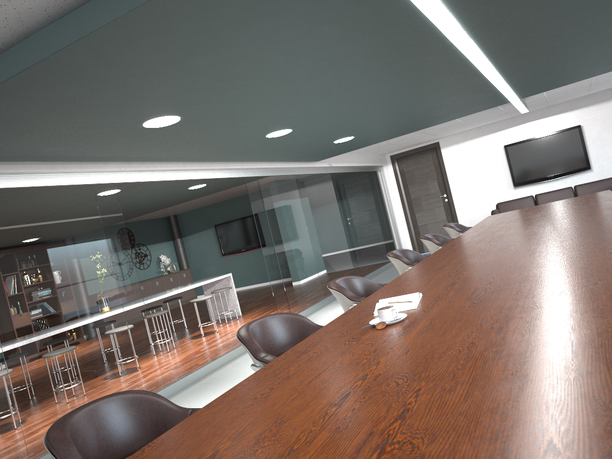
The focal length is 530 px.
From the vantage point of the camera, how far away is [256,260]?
501 inches

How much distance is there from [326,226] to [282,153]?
205cm

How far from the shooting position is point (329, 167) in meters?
8.47

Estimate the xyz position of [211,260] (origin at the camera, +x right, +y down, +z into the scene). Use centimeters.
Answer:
(-237, 79, 1332)

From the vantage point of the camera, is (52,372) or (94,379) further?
(94,379)

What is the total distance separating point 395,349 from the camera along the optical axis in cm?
160

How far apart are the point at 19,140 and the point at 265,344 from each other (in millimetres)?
1961

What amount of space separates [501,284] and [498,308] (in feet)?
1.36

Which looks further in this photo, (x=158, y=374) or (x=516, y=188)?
(x=516, y=188)

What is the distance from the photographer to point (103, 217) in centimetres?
432

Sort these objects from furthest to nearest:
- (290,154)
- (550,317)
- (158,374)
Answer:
1. (290,154)
2. (158,374)
3. (550,317)

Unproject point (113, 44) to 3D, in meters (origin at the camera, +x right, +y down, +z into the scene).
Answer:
(-0.78, -0.75, 2.14)

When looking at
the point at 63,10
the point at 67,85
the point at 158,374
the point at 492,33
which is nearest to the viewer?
the point at 63,10

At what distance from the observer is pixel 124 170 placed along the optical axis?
4.50 meters

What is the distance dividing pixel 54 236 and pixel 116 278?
0.64 m

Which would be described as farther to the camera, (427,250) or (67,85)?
(427,250)

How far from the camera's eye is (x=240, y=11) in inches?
83.6

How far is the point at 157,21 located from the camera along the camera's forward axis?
203 centimetres

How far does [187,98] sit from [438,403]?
2.51 metres

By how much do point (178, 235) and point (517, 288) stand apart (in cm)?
1214

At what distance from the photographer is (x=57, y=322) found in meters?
3.75

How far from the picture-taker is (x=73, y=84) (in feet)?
8.09

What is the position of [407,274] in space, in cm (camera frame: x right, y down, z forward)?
(61, 27, 319)
